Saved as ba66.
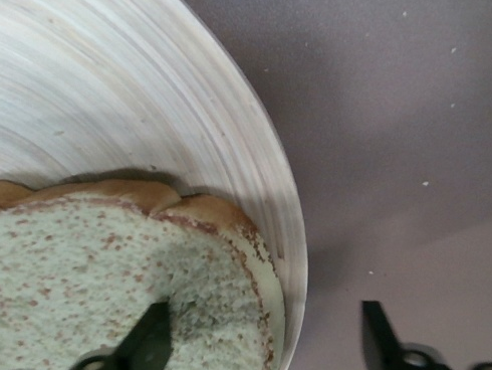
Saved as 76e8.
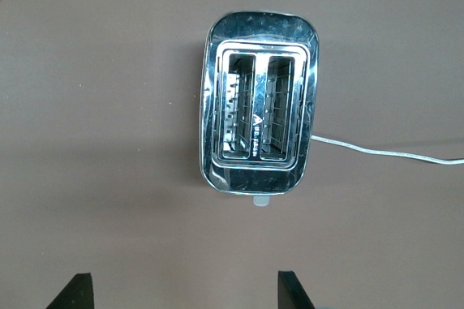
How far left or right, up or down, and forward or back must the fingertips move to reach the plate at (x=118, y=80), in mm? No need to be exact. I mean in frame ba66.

left by 49 / up by 94 / back by 19

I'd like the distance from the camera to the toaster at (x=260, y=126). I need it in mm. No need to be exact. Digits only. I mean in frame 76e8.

432

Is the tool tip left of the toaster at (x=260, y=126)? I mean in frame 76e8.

Yes

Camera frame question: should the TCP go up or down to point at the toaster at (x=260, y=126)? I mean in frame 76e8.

up

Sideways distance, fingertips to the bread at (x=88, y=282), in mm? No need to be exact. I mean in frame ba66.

left by 69

